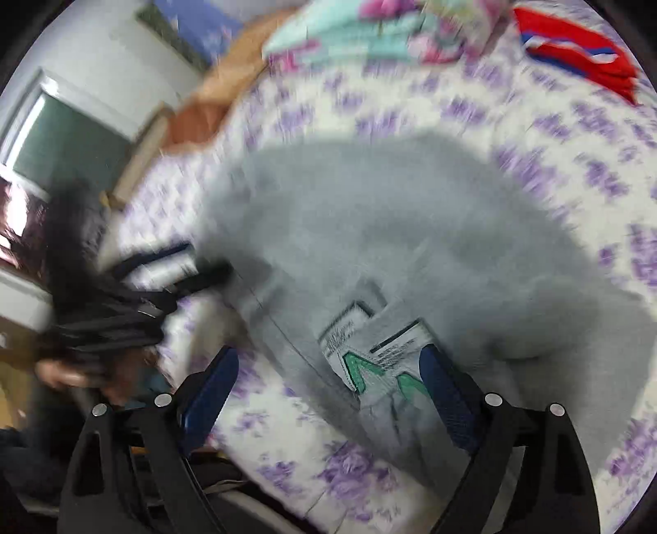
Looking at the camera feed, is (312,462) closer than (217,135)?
Yes

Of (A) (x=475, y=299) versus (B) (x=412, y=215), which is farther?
(B) (x=412, y=215)

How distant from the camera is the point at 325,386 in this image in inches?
7.11

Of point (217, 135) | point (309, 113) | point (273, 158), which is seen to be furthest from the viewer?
point (217, 135)

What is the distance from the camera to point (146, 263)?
19.5cm

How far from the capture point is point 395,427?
13.6 cm

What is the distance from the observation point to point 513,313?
123 mm

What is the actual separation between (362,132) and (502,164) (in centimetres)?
15.5

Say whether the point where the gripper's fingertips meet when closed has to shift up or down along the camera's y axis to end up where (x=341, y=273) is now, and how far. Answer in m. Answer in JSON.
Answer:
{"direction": "up", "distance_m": 0.041}

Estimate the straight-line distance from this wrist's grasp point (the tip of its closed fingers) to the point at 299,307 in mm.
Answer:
75

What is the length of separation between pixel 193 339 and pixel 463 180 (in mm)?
339

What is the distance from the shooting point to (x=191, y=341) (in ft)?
0.930

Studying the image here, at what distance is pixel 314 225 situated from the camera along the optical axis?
210 mm

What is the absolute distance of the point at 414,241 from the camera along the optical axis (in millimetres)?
170

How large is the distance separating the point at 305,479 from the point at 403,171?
0.277 meters

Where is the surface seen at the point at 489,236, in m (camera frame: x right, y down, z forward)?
(0.109, -0.029, 0.147)

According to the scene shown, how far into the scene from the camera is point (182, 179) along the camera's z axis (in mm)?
473

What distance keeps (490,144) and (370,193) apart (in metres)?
0.130

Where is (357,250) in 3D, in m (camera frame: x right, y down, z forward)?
(0.021, -0.021, 0.187)

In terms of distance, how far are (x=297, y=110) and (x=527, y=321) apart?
398 mm

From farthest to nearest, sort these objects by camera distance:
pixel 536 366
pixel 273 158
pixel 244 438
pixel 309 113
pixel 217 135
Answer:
pixel 217 135 > pixel 309 113 > pixel 273 158 > pixel 244 438 > pixel 536 366

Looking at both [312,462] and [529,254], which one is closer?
[529,254]

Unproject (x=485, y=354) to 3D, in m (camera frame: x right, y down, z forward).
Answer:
(0.096, 0.046, 0.130)

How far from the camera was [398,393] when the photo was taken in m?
0.138

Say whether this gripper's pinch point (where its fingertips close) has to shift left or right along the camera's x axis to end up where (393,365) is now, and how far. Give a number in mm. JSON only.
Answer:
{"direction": "right", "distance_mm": 37}

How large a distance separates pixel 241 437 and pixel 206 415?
7.02 inches

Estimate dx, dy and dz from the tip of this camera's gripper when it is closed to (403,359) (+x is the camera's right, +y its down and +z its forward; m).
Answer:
(0.043, 0.011, 0.011)
